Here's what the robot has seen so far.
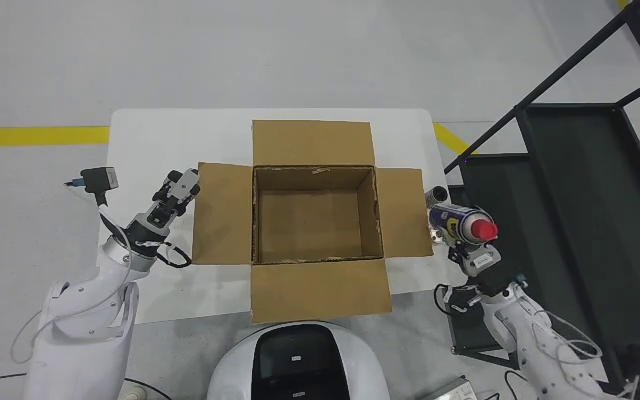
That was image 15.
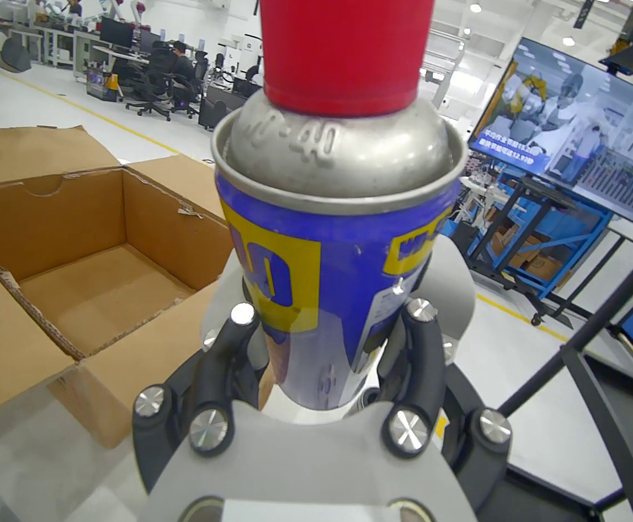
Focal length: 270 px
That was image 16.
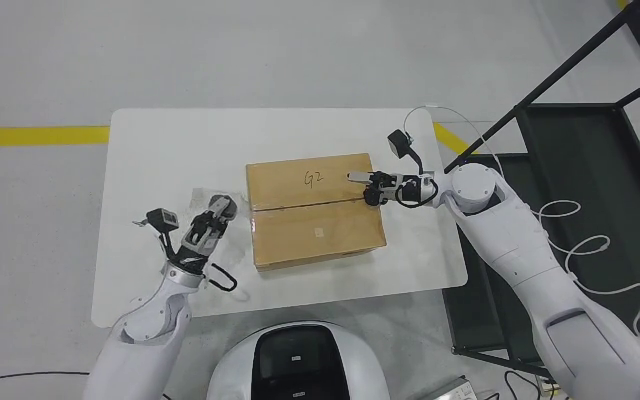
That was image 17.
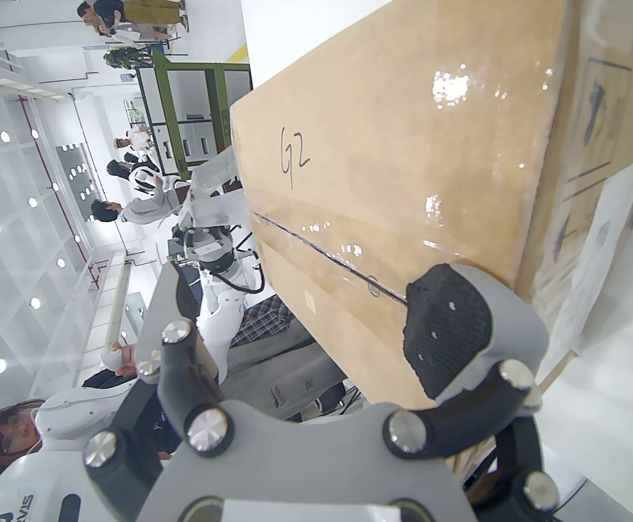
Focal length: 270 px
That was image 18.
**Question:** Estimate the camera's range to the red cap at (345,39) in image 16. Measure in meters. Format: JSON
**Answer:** {"value_m": 0.04}

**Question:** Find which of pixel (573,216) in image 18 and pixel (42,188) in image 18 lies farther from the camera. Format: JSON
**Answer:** {"value": "pixel (42,188) in image 18"}

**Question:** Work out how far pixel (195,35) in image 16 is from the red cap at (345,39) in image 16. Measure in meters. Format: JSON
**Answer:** {"value_m": 6.89}

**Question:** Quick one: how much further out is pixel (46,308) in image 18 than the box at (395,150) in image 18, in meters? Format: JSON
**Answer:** {"value_m": 4.34}

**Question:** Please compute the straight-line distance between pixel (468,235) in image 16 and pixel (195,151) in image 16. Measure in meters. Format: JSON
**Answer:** {"value_m": 3.06}

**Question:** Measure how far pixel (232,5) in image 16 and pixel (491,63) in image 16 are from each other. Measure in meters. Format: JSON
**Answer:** {"value_m": 4.87}

